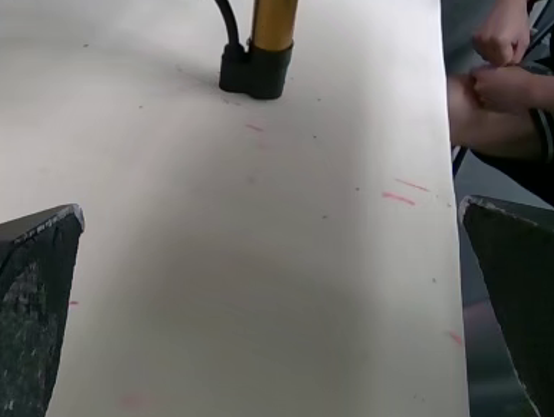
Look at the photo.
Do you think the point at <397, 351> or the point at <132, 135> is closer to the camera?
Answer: the point at <397, 351>
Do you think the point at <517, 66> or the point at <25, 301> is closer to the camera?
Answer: the point at <25, 301>
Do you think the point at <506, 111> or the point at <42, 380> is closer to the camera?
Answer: the point at <42, 380>
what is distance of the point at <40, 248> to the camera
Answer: roughly 8.0 cm
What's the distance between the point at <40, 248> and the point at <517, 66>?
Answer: roughly 102.6 cm
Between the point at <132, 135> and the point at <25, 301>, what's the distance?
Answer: roughly 25.7 cm
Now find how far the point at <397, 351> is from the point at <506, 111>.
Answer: roughly 83.1 cm
